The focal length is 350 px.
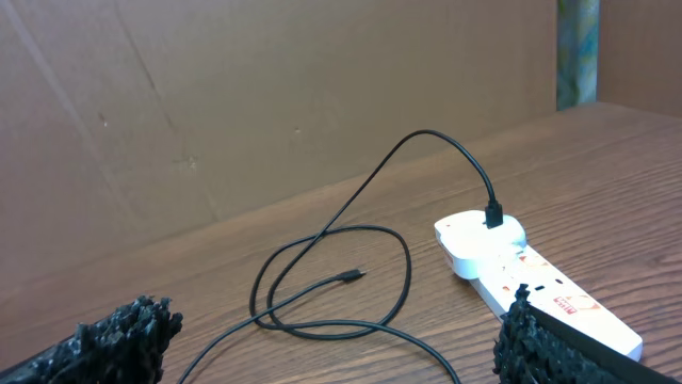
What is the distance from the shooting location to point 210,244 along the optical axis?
562 mm

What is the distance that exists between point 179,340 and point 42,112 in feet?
1.442

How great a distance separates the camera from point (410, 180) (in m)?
0.559

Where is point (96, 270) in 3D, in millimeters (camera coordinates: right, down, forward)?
(-420, 139, 596)

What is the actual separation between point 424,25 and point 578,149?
0.299 metres

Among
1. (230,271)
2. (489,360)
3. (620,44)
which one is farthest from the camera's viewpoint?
(620,44)

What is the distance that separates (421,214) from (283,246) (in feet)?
0.636

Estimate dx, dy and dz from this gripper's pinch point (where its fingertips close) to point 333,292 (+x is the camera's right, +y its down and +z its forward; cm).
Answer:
(-0.5, 7.6, 28.0)

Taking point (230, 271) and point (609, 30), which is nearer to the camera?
point (230, 271)

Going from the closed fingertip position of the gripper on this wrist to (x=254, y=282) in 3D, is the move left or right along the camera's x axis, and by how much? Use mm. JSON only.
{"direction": "left", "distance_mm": 104}

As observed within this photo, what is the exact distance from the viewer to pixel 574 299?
25.6 cm

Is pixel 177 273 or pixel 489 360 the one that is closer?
pixel 489 360

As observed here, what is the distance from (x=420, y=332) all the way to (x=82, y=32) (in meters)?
0.607

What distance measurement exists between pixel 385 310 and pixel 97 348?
0.959 feet

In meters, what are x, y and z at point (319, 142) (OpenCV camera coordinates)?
(-0.033, -0.084, 0.607)

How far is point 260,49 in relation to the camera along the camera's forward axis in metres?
0.539

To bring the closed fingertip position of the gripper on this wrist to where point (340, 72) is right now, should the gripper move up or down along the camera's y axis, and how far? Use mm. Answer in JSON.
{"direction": "up", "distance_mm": 229}

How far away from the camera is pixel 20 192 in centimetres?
58.0

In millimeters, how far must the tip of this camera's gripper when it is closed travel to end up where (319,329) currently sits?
260

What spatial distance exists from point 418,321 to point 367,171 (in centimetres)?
36.3

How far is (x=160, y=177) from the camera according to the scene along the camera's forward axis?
598 mm

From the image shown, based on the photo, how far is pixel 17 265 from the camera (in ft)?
2.062

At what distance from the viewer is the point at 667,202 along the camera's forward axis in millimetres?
350

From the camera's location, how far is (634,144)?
0.462 metres

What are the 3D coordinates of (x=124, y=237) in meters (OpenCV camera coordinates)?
(-0.394, 0.086, 0.633)

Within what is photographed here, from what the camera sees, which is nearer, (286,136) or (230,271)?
(230,271)

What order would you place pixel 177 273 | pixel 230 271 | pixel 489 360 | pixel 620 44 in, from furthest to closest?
pixel 620 44 → pixel 177 273 → pixel 230 271 → pixel 489 360
